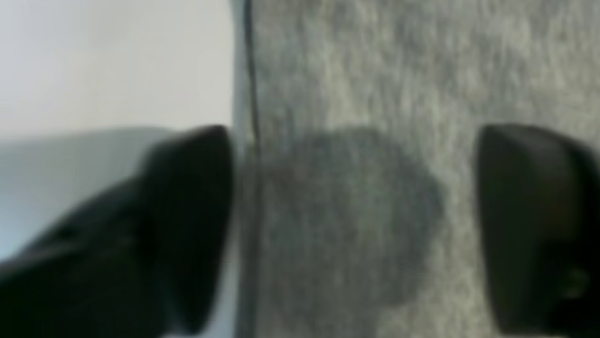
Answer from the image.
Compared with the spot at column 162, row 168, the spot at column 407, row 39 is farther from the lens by 48 millimetres.
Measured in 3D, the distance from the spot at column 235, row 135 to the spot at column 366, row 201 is 38 millimetres.
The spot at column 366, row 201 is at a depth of 126 millimetres.
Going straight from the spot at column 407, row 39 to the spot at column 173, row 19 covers 63 millimetres.
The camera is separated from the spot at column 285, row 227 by 125 millimetres.
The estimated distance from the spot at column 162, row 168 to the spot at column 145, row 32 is 65 millimetres.
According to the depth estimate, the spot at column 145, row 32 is 139 millimetres from the camera.
